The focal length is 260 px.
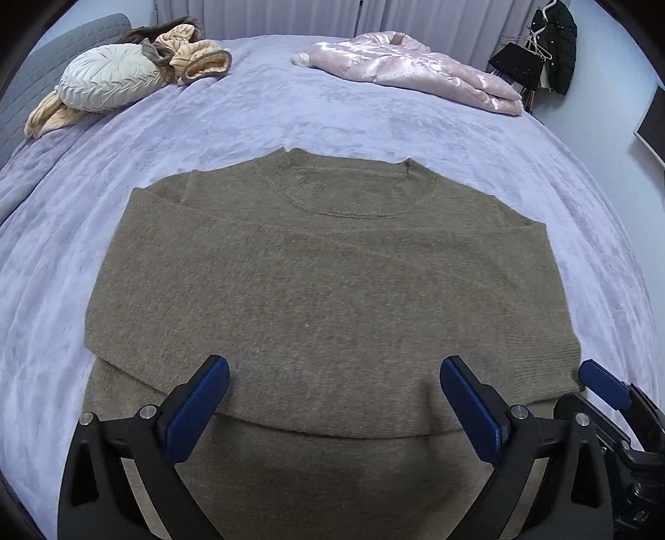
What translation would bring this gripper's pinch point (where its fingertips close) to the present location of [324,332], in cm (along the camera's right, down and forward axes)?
(-0.5, -0.7, 1.2)

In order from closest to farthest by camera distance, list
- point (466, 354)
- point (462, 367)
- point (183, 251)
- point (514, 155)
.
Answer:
point (462, 367), point (466, 354), point (183, 251), point (514, 155)

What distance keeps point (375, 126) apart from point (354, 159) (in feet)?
0.33

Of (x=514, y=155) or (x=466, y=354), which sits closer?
(x=466, y=354)

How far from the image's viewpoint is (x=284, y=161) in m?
0.23

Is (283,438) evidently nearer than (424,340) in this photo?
Yes

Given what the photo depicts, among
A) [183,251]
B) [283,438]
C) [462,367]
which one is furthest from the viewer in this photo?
[183,251]

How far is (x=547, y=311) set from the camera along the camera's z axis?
16.7cm

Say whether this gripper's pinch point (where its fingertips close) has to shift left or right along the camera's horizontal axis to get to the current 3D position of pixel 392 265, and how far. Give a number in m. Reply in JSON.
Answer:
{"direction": "right", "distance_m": 0.040}

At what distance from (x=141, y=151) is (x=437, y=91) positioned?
584mm

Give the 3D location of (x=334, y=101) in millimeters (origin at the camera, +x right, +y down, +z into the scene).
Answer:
(-1, -288, 333)

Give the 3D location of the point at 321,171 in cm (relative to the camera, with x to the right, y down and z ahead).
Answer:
(-1.3, -11.0, 23.5)

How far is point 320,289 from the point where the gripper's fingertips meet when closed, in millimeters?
43

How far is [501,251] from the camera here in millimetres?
199

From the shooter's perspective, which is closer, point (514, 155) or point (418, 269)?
point (418, 269)

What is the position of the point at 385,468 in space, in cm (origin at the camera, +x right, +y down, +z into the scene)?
(2.8, 10.2, 11.3)

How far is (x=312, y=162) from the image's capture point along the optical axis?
9.53 inches

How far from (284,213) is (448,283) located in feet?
0.46

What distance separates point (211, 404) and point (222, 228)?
0.14 metres

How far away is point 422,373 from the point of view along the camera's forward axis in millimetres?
133

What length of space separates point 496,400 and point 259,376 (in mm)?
112

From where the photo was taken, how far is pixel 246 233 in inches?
7.02

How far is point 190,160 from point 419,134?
29.9cm

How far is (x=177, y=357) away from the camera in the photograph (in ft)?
0.42

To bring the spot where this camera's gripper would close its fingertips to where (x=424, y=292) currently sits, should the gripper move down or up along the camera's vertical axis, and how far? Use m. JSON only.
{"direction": "up", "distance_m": 0.029}

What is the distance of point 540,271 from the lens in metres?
0.19

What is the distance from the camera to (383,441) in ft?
0.40
